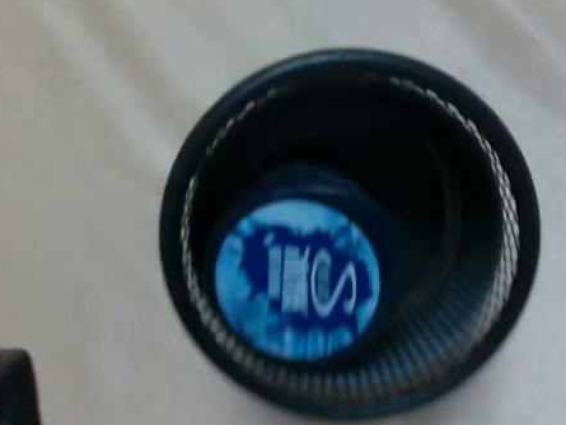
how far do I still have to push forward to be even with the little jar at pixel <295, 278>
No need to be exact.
roughly 0.06 meters

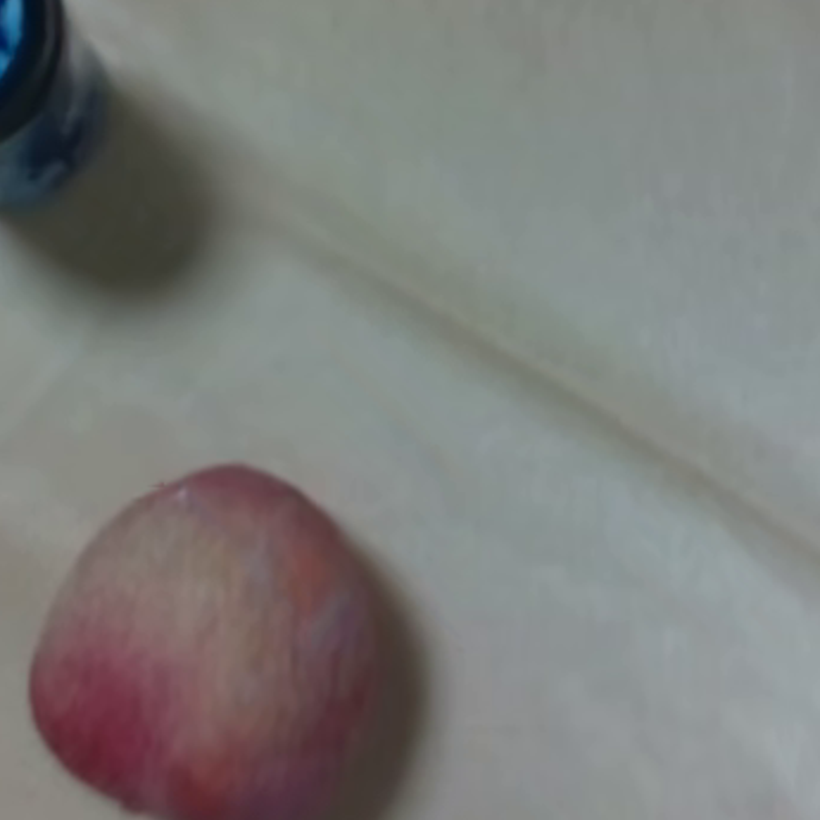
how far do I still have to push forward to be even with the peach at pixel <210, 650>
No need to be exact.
roughly 0.12 meters

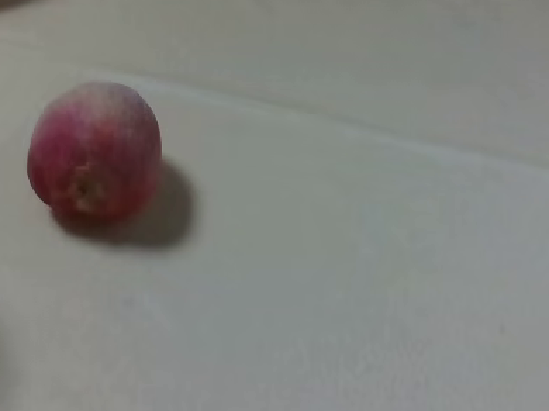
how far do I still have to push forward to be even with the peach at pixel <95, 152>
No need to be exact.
roughly 0.29 meters

